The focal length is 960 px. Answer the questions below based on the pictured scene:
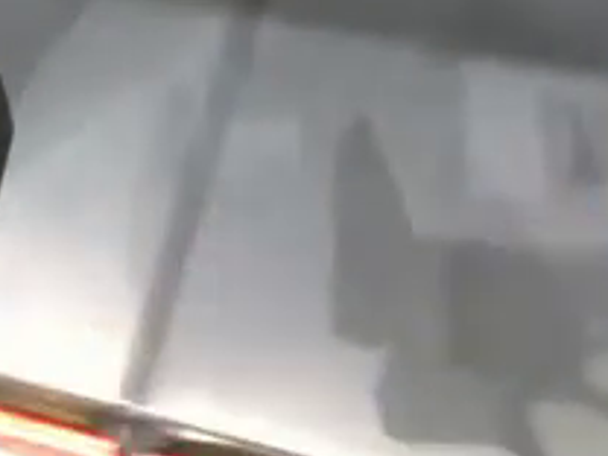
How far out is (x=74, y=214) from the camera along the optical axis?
0.288 meters

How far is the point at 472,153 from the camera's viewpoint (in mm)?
272

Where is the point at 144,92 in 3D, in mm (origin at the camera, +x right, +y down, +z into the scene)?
(-49, -42, 295)

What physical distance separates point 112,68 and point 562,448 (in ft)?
0.566

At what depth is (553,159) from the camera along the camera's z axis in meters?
0.268

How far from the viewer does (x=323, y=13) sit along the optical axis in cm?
29.3

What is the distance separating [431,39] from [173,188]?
0.292 feet

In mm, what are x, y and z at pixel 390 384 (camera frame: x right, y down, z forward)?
(23, 41, 259)

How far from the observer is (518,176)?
0.268 meters

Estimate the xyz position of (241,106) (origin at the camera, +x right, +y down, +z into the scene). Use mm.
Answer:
(-19, -37, 288)

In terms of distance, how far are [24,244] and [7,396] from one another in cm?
4.4

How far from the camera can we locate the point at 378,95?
0.282 metres

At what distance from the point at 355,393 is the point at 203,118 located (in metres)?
0.094

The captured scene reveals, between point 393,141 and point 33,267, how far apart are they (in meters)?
0.112

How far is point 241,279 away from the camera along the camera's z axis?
27.4 centimetres

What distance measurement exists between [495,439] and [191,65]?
14.1 cm

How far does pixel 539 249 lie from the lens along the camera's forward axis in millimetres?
262

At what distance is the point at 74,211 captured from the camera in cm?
28.8
